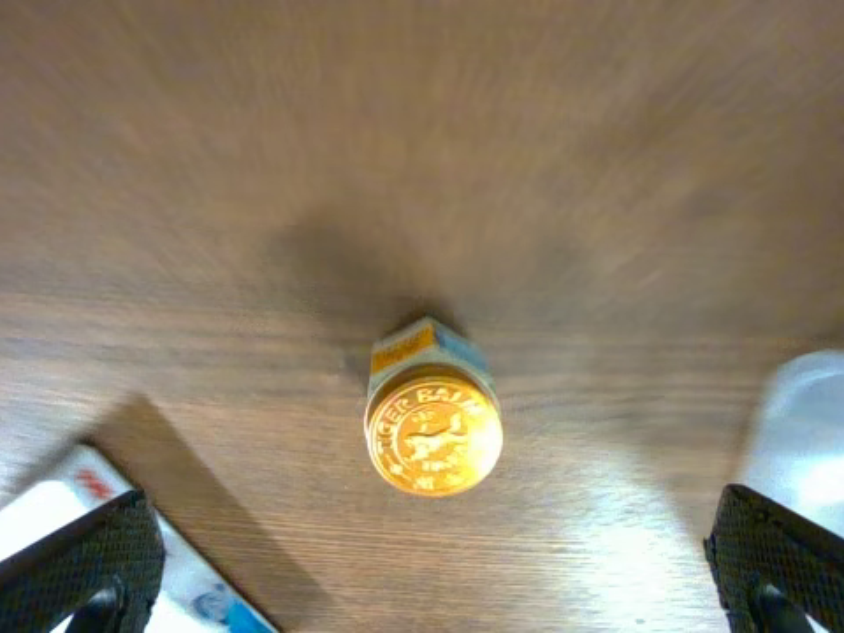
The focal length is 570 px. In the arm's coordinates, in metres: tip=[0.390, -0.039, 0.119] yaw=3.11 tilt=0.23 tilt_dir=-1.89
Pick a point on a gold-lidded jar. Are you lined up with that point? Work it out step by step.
Gold-lidded jar: at (433, 422)
Spot straight below the gripper: (421, 369)
Gap right in the picture ~ 0.003 m
Gap up in the picture ~ -0.015 m
Picture right, in the arm's axes = (cos(yaw), sin(yaw)) = (cos(3.11), sin(3.11)) = (-1.000, 0.032)
Picture up, in the arm's axes = (-sin(yaw), cos(yaw)) = (-0.032, -1.000)
Move = gap right * picture right + gap up * picture up = 0.003 * (-1.000, 0.032) + (-0.015) * (-0.032, -1.000) = (-0.003, 0.015) m
Goal = tip + move = (0.390, -0.039) + (-0.003, 0.015) = (0.387, -0.024) m
Distance to move = sqrt((-0.003)**2 + 0.015**2) = 0.015 m
Lined up (within 0.02 m)? 0.015 < 0.02, so yes
